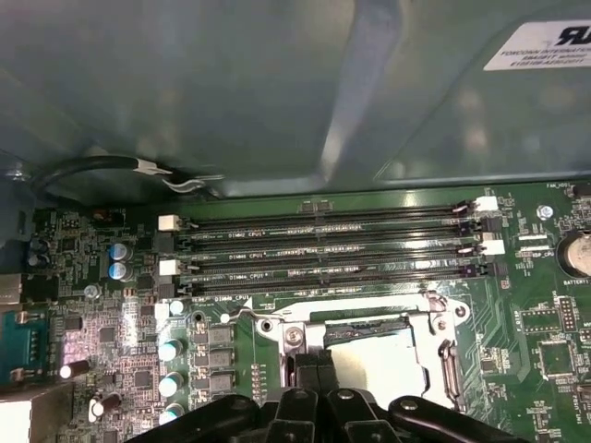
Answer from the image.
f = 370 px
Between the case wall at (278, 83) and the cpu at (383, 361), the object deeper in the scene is the cpu.
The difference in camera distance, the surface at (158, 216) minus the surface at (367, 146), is 4.6 cm.
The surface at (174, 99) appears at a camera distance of 9.8 cm.
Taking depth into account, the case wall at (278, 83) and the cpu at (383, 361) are 12.9 cm apart.
